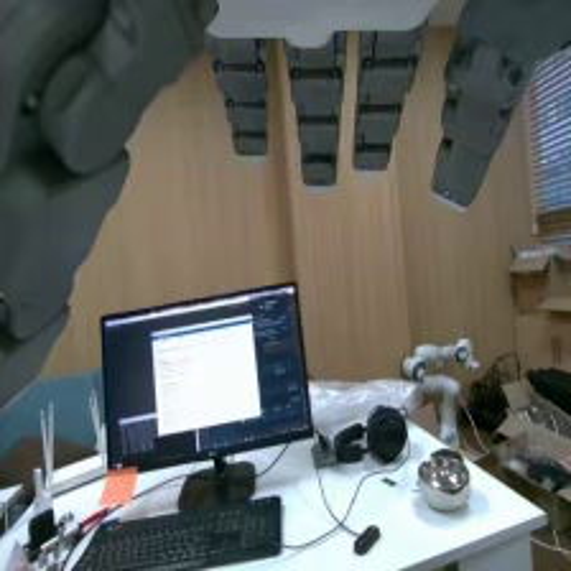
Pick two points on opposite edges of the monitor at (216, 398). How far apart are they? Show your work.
Actual size ≈ 54.2 cm
Endpoints: (105, 411), (307, 388)
Size in pixels = √((307 - 105)² + (411 - 388)²) = 203 px
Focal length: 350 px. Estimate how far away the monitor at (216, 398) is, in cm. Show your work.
Depth = focal length × actual size / size in pixels = 350 × 54.2 / 203 = 93.4 cm
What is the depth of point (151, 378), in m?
0.94
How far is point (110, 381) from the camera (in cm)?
92.9
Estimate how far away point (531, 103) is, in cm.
317.4
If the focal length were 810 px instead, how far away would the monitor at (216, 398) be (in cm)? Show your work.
Depth = focal length × actual size / size in pixels = 810 × 54.2 / 203 = 216.3 cm
